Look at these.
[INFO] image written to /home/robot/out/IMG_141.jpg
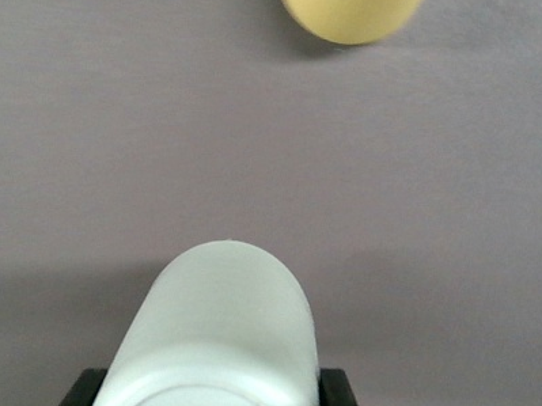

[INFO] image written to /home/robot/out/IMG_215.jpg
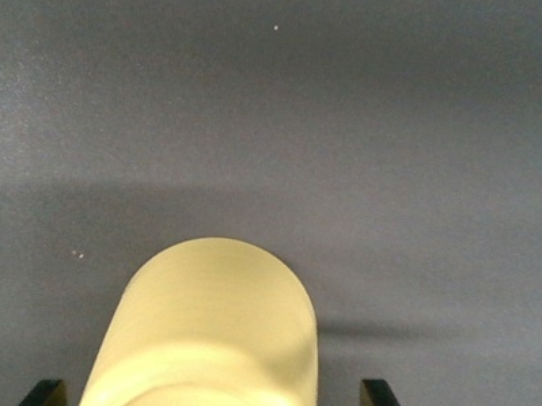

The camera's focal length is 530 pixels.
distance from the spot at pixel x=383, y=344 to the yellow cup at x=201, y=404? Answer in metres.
0.104 metres
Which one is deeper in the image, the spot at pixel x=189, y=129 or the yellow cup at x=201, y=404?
the spot at pixel x=189, y=129
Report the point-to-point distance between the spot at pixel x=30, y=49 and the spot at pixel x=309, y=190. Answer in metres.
0.111 metres
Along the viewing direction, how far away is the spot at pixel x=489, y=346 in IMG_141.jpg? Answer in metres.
0.302 metres
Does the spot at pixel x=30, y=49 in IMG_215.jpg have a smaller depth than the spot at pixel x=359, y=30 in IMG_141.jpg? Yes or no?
yes
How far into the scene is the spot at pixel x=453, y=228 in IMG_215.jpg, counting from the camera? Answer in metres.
0.195 metres
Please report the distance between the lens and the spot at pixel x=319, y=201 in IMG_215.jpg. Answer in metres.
0.192 metres
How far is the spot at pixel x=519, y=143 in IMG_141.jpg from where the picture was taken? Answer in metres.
0.289 metres
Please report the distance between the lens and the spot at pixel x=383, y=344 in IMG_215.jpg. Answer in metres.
0.199 metres
